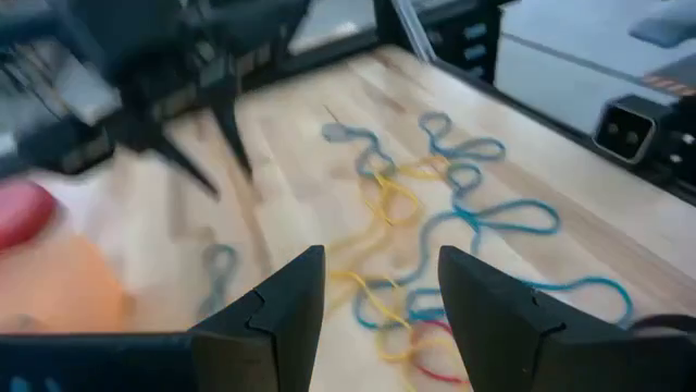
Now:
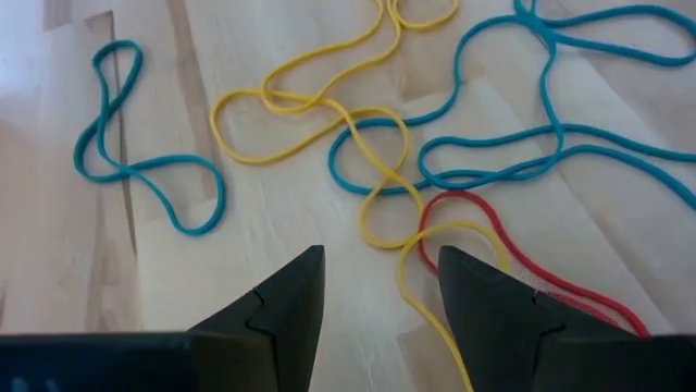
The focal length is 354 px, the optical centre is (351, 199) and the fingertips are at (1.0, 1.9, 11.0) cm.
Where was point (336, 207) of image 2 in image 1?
[361, 338]
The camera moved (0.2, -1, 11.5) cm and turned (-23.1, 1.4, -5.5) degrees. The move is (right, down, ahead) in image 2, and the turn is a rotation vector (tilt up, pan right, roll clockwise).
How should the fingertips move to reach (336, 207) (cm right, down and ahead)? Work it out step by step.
Same point in image 1: (361, 338)
Lens distortion: small, but there's too little parallax to triangulate reliably
Depth ≈ 14.6 cm
Right of the camera = (x − centre x) × depth / focal length = (336 − 351) × 14.6 / 354 = -0.6 cm
Down from the camera = (y − centre y) × depth / focal length = (207 − 199) × 14.6 / 354 = 0.3 cm
From the fingertips = (right, down, depth) − fingertips = (-0.6, 0.3, 14.6) − (1.0, 1.9, 11.0) = (-1.6, -1.6, 3.6) cm
Is that point where the fingertips would close? no
